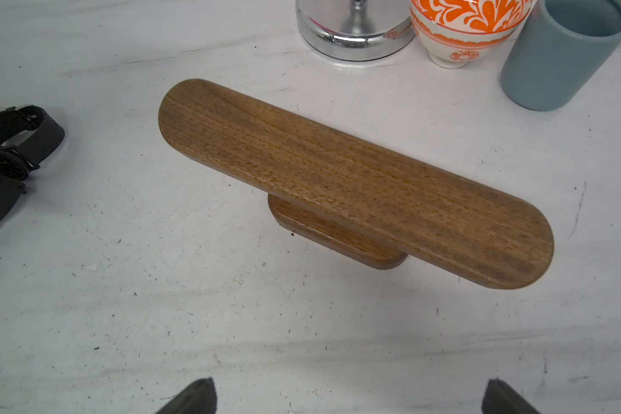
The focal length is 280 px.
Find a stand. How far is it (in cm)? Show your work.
Pixel: (351, 178)
Endpoints: (158, 124), (546, 270)
Apparent span = √((546 - 158)² + (270 - 124)²) = 415 px
Physical span ≈ 25.3 cm
Depth = focal length × physical span / apparent span = 280 × 25.3 / 415 = 17.1 cm
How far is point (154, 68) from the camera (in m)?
0.319
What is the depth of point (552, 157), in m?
0.269
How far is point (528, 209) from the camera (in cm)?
15.7
